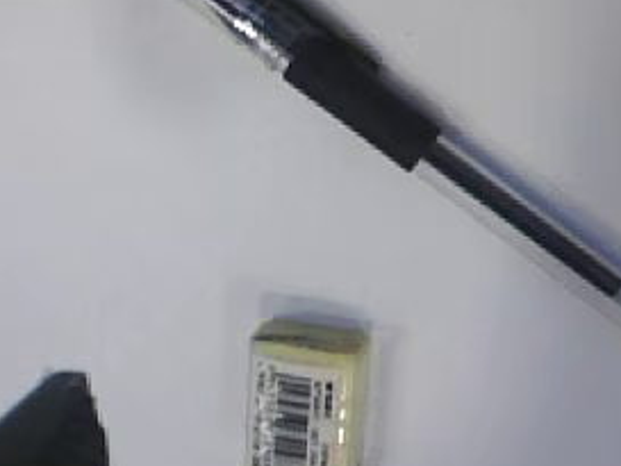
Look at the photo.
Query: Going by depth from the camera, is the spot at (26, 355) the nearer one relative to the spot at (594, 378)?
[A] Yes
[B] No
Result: B
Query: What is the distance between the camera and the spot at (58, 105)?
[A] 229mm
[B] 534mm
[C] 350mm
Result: A
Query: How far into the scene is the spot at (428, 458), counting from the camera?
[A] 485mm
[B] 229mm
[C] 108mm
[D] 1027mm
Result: B
